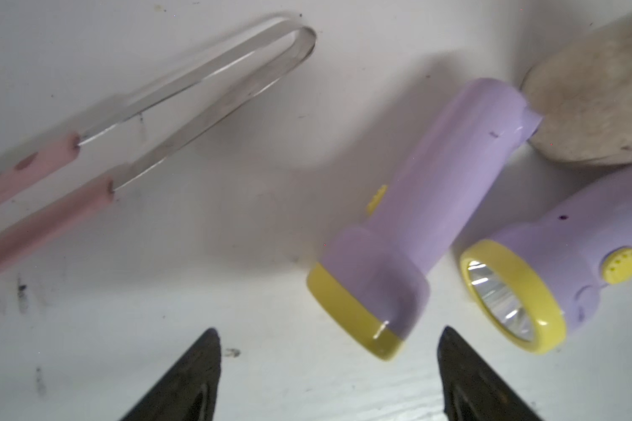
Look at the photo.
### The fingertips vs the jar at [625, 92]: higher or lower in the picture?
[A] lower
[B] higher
A

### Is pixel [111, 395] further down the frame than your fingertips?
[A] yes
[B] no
A

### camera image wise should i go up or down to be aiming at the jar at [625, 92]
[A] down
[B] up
B

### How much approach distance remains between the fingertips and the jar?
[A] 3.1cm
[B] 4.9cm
B

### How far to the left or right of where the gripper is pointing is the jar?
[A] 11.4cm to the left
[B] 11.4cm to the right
B

